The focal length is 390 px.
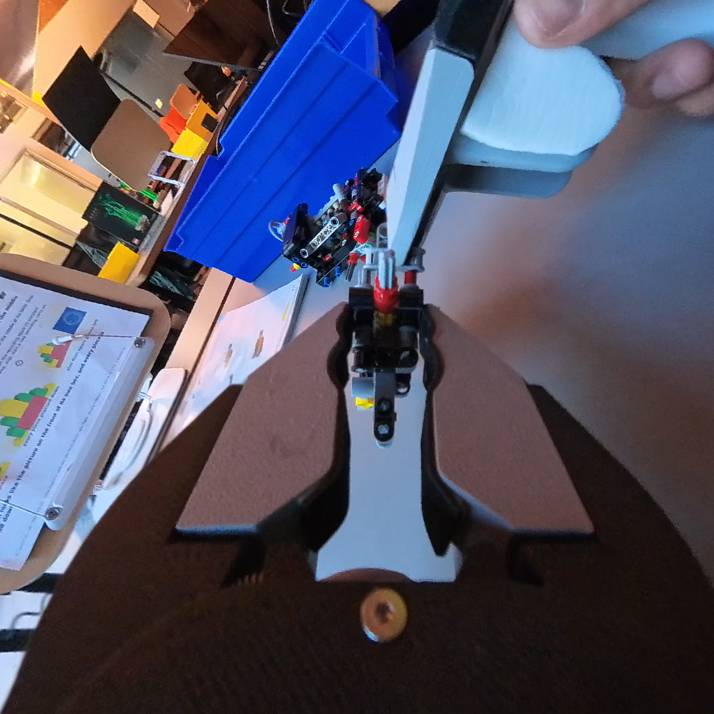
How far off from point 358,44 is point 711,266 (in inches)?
18.77

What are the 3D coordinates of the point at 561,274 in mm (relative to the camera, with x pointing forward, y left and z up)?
(165, -93, 38)

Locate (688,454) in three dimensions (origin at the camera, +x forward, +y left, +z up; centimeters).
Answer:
(10.8, -10.0, -2.9)

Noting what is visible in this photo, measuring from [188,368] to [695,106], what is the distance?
1.881 ft

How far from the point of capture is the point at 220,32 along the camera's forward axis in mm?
771

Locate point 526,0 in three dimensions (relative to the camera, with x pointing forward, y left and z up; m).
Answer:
(0.098, -0.047, 0.097)

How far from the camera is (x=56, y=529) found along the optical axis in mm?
422

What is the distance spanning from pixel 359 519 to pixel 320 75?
1.070 feet

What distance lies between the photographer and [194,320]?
2.198 ft

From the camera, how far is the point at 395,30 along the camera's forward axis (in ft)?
1.469

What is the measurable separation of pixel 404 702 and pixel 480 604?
0.014 metres

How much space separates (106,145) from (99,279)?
1564 millimetres

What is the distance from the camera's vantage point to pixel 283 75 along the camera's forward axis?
481 mm

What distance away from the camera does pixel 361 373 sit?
14.2 cm

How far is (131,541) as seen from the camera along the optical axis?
0.066 meters

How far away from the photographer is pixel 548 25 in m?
0.099

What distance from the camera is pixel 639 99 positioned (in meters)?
0.125

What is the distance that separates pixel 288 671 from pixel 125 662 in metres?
0.019
